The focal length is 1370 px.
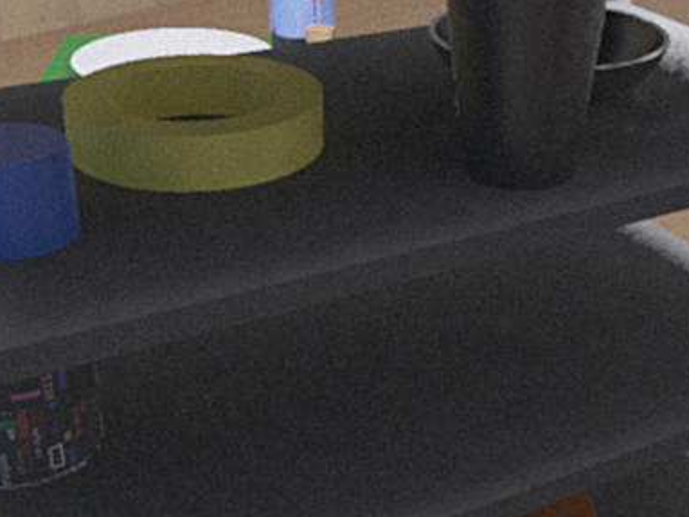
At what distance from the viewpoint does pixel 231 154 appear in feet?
1.90

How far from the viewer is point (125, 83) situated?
640 mm

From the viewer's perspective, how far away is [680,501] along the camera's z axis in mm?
818

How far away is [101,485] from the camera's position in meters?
0.62

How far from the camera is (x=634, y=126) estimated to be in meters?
0.65

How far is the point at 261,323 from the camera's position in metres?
0.76

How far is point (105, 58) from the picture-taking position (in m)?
1.92

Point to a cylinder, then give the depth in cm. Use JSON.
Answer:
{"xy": [8, 191], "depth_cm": 51.1}
